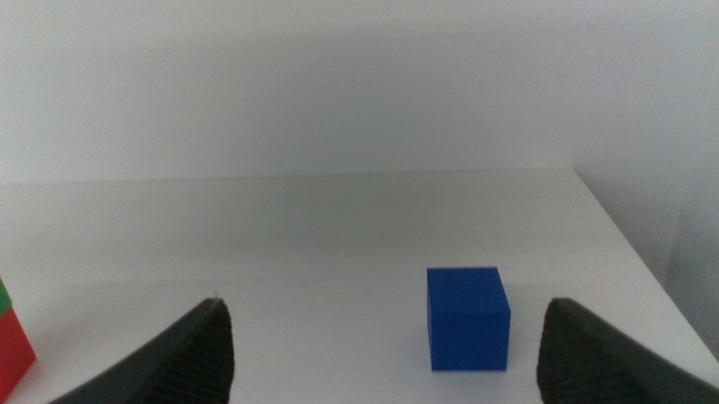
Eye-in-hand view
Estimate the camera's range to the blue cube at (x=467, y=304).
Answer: approximately 12.9 in
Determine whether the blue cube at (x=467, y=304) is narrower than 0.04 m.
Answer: no
